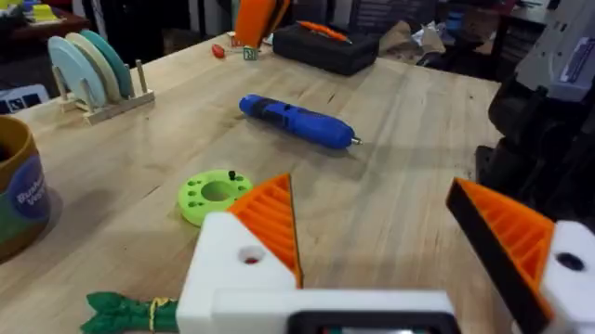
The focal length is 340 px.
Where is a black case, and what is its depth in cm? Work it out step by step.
Pixel: (302, 45)
Opposite edges: (273, 41), (374, 58)
Span in pixels = sqrt((374 - 273)**2 + (58 - 41)**2) = 102 px
Real span ~ 26.1 cm
Depth = focal length * real span / span in pixels = 340 * 26.1 / 102 = 87.0 cm
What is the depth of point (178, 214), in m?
0.391
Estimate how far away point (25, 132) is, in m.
0.335
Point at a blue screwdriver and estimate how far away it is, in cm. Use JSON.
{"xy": [319, 128], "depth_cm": 51.5}
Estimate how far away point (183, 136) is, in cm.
52.8
